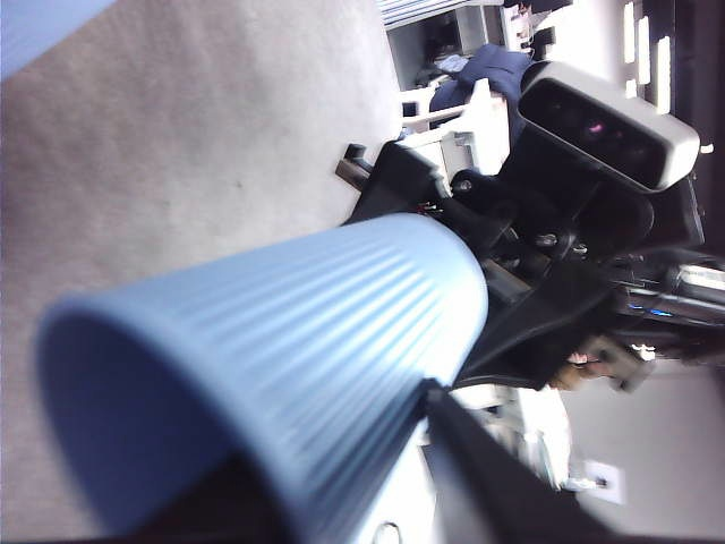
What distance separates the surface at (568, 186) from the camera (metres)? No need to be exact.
~0.22 m.

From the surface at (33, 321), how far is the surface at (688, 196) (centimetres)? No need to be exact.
~28 cm.

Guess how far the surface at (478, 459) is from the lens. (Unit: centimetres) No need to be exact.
~8 cm.

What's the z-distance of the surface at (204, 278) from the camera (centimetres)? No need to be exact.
~9 cm.

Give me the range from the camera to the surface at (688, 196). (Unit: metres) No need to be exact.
~0.21 m.

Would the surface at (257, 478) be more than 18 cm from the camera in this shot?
No.

